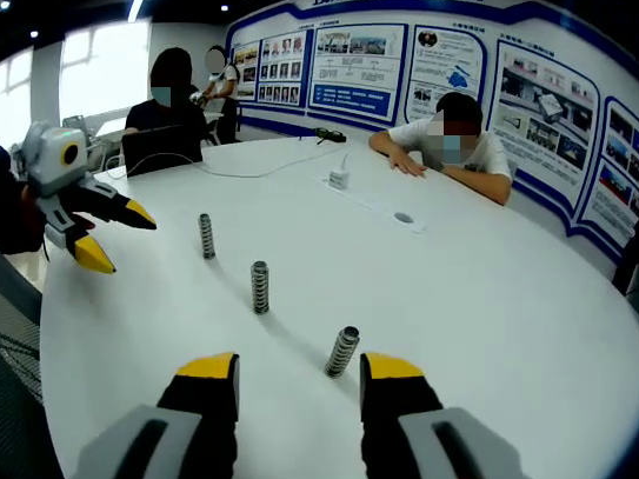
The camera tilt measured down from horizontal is 32°.
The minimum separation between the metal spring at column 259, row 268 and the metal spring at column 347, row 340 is 3.1 in.
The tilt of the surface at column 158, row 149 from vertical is 9°.
